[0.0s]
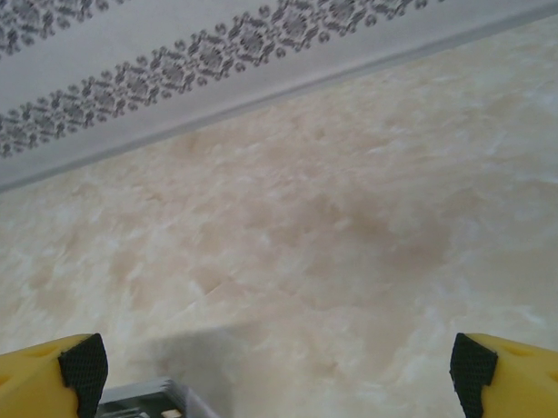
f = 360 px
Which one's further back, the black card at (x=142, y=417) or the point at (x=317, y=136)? The point at (x=317, y=136).
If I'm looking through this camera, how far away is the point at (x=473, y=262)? 10.9 inches.
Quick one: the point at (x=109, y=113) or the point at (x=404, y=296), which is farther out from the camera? The point at (x=109, y=113).
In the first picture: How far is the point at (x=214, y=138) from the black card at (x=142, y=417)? 13.7 inches.
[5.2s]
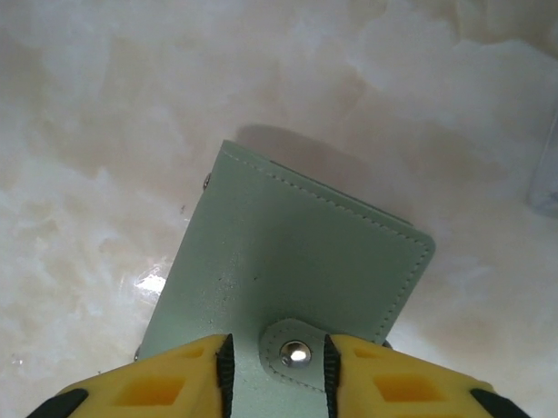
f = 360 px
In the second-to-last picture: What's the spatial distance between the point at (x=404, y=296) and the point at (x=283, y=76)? 13.6 inches.
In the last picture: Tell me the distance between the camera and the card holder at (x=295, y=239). 4.4 inches.
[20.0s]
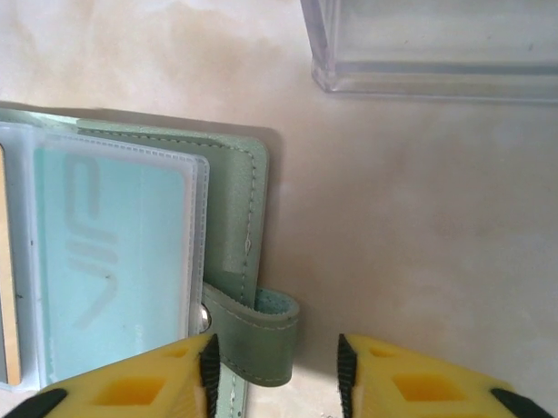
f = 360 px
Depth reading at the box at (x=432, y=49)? 3.1 inches.
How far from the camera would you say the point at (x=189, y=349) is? 3.1 inches.
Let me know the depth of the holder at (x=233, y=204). 3.9 inches.
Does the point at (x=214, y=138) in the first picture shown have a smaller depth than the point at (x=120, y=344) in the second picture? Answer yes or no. No.
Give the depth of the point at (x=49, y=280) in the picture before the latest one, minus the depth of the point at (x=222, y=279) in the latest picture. 1.7 inches.
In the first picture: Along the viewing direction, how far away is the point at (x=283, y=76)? 19.6 inches.
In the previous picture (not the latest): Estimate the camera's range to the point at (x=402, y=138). 4.9 inches.
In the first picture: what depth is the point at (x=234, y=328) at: 12.5 inches.
